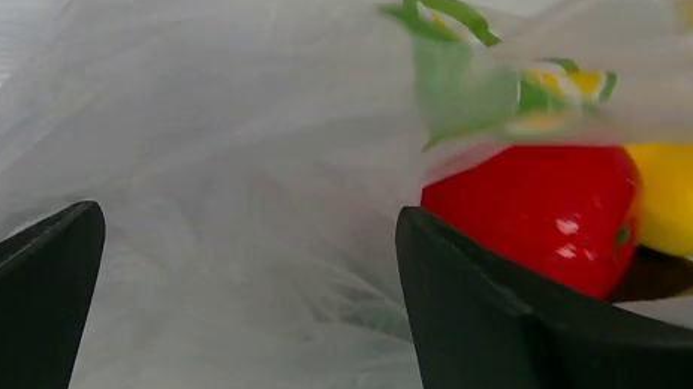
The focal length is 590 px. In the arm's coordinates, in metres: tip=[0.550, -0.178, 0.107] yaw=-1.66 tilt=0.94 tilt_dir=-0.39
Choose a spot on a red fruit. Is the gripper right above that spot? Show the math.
Red fruit: pixel (539, 208)
Where the gripper would land: (191, 196)
Error right in the picture ≈ 0.109 m
Error up in the picture ≈ -0.004 m
Picture right, in the arm's axes = (cos(yaw), sin(yaw)) = (cos(-1.66), sin(-1.66)) = (-0.089, -0.996)
Picture up, in the arm's axes = (-sin(yaw), cos(yaw)) = (0.996, -0.089)
Move = error right * picture right + error up * picture up = 0.109 * (-0.089, -0.996) + (-0.004) * (0.996, -0.089) = (-0.014, -0.108) m
Goal = tip + move = (0.550, -0.178) + (-0.014, -0.108) = (0.536, -0.286) m
Length of the move = sqrt((-0.014)^2 + (-0.108)^2) = 0.109 m
Lined up (within 0.02 m)? 0.109 >= 0.02, so no
